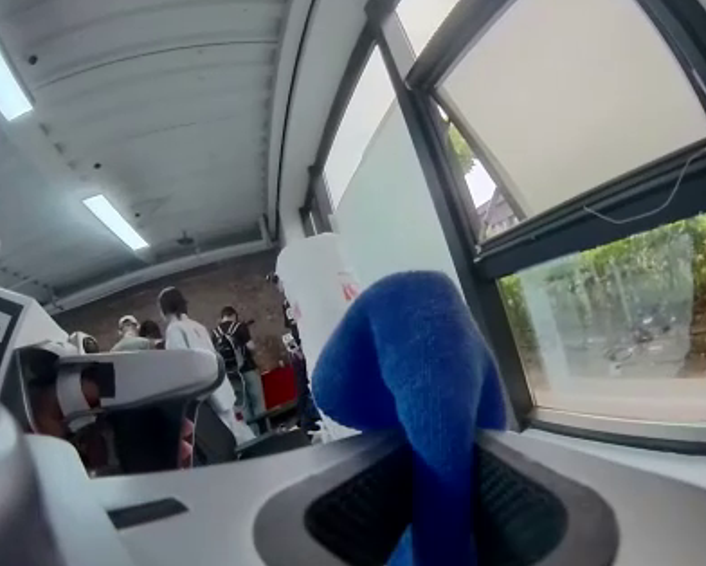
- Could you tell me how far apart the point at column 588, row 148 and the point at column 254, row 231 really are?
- approx. 4.14 m
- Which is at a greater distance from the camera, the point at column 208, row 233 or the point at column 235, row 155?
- the point at column 208, row 233
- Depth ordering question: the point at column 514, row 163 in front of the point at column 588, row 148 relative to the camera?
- no
